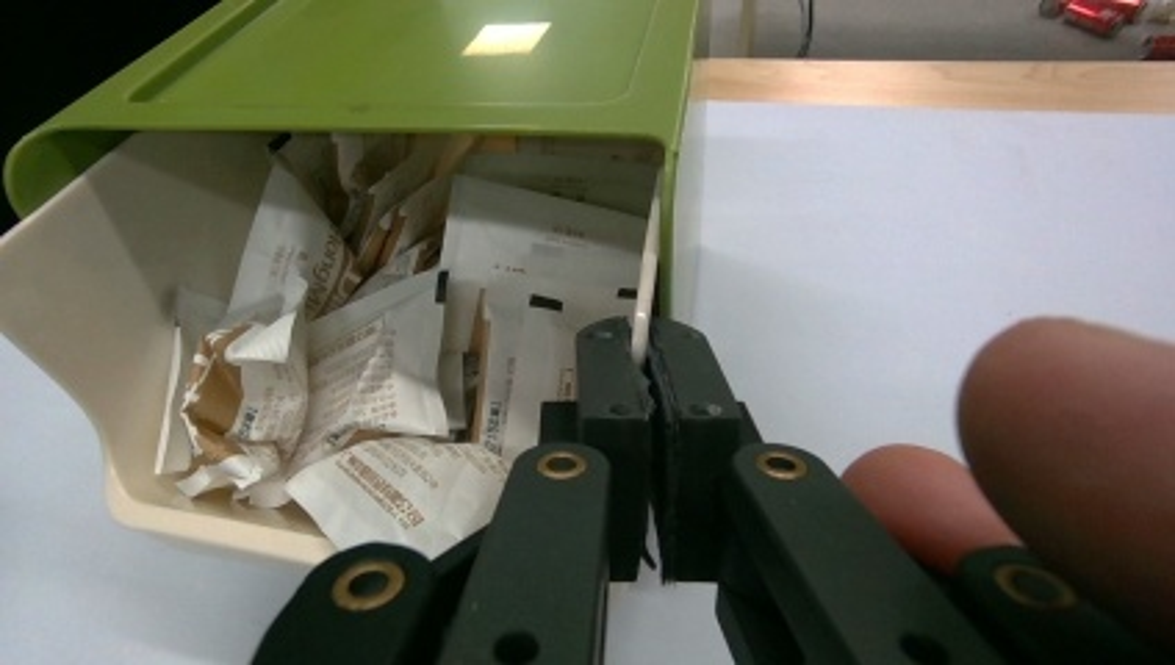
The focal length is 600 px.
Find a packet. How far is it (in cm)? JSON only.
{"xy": [295, 245], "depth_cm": 17.1}
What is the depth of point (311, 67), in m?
0.129
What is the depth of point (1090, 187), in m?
0.270
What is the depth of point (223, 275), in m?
0.172
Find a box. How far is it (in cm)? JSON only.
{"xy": [137, 173], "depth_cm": 13.5}
